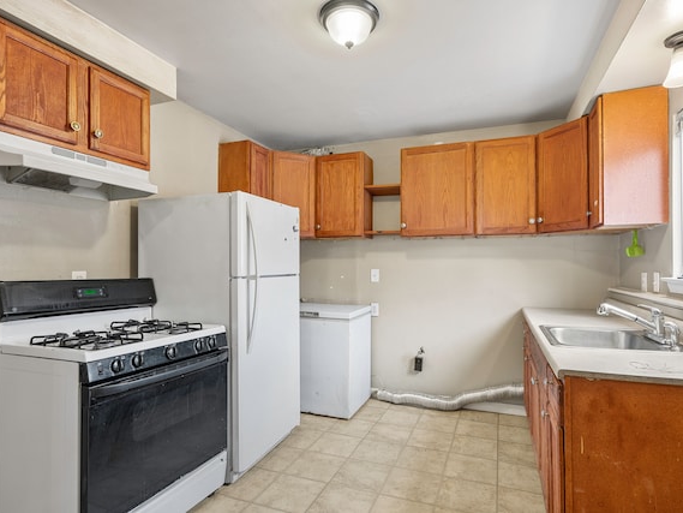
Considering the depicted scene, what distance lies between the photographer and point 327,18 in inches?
72.4

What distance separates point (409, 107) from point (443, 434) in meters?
2.44

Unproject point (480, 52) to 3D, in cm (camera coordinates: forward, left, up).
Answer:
(217, -78, 115)

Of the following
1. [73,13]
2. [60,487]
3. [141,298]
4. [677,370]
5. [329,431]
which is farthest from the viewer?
[329,431]

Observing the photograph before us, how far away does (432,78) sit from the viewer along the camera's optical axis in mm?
2487

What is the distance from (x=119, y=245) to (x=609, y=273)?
347 centimetres

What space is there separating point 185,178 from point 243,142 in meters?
0.58

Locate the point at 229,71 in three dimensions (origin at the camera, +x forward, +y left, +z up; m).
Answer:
(2.44, 0.68, 1.13)

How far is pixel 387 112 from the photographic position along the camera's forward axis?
3043mm

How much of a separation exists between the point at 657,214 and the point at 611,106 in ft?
2.15

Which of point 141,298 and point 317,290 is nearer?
point 141,298

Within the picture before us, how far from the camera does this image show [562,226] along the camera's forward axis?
8.64 feet

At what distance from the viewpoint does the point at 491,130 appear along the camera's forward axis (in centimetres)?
332

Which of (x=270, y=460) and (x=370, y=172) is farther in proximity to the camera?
(x=370, y=172)

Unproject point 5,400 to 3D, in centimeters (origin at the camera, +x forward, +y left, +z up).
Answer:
(171, 141, -60)

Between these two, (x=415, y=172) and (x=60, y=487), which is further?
(x=415, y=172)

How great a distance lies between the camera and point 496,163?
298 cm

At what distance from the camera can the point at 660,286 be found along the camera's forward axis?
85.3 inches

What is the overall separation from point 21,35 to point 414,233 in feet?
8.39

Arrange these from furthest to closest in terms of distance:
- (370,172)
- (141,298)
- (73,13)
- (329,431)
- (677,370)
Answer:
1. (370,172)
2. (329,431)
3. (141,298)
4. (73,13)
5. (677,370)

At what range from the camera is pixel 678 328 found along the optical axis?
1.71 m

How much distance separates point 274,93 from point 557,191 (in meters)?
2.08

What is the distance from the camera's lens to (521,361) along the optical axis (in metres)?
3.19
